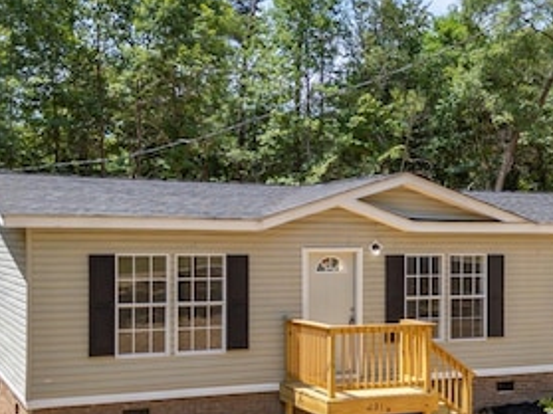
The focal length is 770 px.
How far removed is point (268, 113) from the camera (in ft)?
88.9

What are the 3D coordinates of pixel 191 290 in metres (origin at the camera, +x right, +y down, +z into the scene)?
(-1.12, 1.12, 10.36)

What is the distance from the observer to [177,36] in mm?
26693

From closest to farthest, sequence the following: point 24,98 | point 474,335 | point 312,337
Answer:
point 312,337 < point 474,335 < point 24,98

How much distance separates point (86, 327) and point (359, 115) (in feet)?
61.2

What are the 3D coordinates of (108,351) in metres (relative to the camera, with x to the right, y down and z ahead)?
(-2.08, 1.82, 9.78)

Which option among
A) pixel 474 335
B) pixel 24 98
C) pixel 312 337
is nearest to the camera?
pixel 312 337

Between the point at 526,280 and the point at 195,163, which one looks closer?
the point at 526,280

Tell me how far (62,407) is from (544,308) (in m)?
7.69

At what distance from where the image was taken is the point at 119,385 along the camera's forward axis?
985 cm

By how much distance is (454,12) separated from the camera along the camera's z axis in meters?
32.6

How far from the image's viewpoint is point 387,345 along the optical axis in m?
10.5

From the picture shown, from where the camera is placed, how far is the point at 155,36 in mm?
26561

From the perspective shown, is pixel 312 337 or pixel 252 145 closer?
pixel 312 337

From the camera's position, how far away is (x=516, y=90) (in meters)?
27.9

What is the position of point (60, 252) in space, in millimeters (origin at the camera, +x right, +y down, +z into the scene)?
(-2624, 580, 9754)

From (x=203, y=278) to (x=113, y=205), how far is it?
1.49m

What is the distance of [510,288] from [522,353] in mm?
1117

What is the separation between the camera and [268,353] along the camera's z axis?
420 inches

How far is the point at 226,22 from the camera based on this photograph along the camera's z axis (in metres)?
29.3

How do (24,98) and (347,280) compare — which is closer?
(347,280)

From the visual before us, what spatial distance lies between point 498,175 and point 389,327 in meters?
21.2

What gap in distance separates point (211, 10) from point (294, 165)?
249 inches
